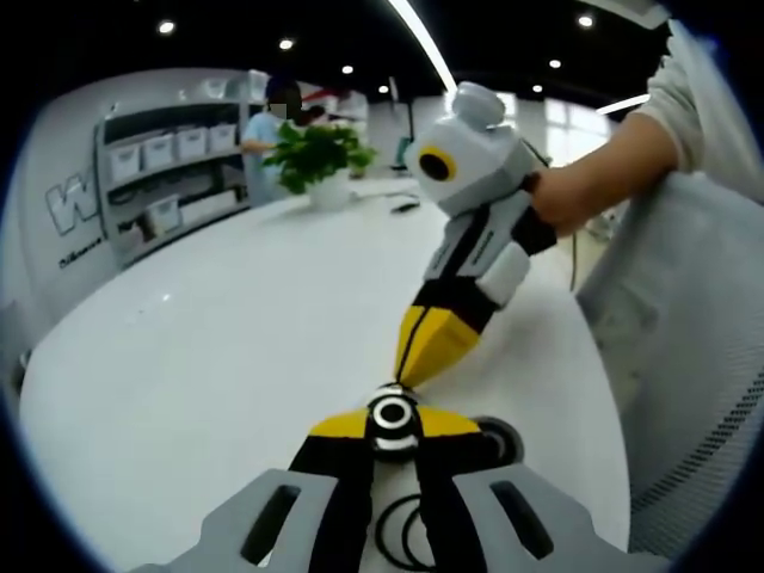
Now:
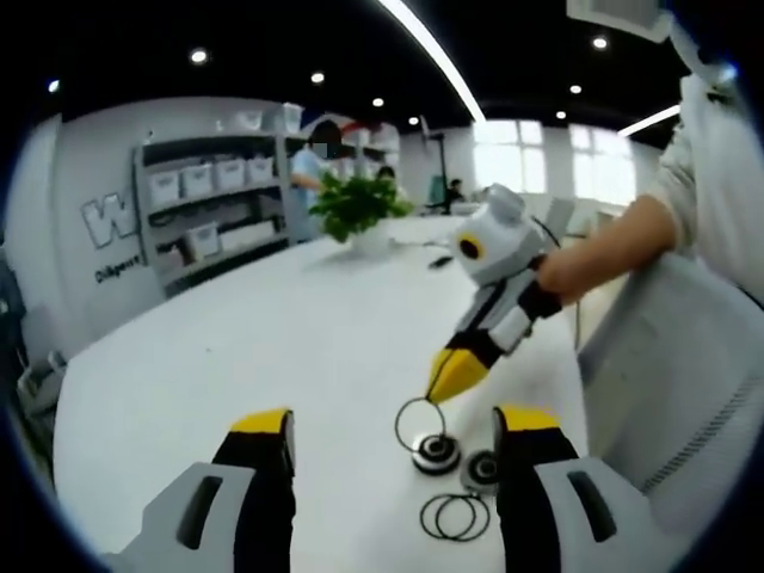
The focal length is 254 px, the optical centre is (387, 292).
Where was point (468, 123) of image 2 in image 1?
[440, 93]
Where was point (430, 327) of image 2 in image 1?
[391, 266]
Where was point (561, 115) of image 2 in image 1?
[537, 88]
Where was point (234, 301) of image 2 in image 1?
[181, 261]
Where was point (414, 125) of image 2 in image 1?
[384, 94]
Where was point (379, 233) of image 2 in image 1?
[338, 184]
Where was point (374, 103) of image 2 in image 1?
[343, 70]
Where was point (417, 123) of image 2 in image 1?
[387, 91]
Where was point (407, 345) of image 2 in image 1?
[362, 285]
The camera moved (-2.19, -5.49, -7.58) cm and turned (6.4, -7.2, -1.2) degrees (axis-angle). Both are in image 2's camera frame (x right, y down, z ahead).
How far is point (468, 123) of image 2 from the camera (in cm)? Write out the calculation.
In image 1: (440, 93)
Lens distortion: too large to triangulate
Depth by eye ≈ 384.6 cm
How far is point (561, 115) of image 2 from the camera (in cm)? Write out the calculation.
In image 1: (537, 88)
Lens distortion: too large to triangulate
Depth by eye ≈ 287.0 cm
